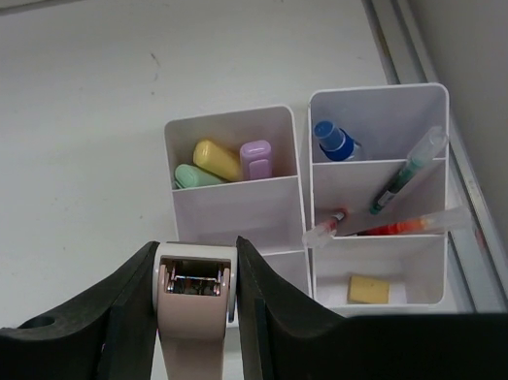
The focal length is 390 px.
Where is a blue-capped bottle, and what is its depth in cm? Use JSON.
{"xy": [337, 143], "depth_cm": 28.2}
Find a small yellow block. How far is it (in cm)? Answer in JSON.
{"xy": [364, 289], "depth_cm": 33.6}
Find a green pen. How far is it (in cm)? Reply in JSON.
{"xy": [434, 141], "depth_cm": 23.0}
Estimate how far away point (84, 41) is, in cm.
49.5
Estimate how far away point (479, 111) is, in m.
0.394
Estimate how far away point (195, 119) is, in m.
0.281
